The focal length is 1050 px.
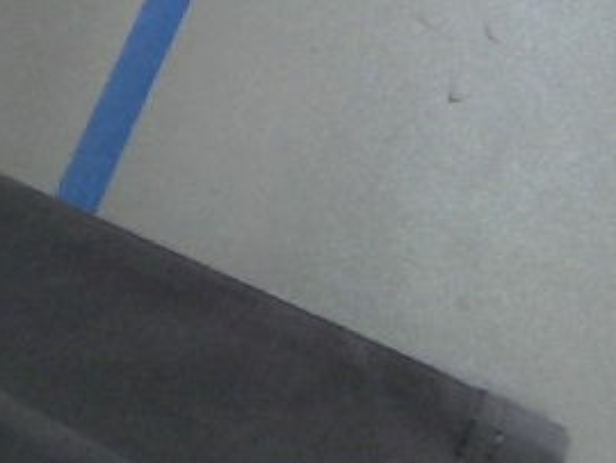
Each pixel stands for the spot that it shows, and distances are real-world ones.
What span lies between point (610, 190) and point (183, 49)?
0.11 m

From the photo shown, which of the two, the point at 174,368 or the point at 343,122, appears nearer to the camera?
the point at 174,368

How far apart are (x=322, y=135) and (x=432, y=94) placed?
31 millimetres

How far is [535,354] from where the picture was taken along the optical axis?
24.9 centimetres

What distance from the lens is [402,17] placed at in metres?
0.27

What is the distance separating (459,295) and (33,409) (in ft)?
0.32

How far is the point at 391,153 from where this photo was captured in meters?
0.25

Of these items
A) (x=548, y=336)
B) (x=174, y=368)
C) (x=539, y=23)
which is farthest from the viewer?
(x=539, y=23)

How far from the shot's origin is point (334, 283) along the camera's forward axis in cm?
24.3

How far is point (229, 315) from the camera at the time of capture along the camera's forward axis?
23.5cm

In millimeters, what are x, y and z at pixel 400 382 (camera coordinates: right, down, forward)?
(20, 33, 239)

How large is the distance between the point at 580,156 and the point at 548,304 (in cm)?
4.0

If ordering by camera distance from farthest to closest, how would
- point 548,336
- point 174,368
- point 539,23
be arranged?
point 539,23 → point 548,336 → point 174,368

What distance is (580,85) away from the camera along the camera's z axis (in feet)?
0.89

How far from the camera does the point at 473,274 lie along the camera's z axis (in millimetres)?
251

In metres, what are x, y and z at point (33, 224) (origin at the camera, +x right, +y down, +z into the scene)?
(-0.060, -0.001, 0.230)

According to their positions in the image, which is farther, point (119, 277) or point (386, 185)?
point (386, 185)

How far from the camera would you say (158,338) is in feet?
0.75

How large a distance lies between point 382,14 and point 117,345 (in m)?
0.10

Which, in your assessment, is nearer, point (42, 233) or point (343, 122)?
point (42, 233)

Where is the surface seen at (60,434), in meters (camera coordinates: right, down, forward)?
(-0.051, 0.041, 0.220)

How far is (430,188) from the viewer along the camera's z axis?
0.834 feet

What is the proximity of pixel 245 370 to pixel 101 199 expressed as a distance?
4.9 centimetres
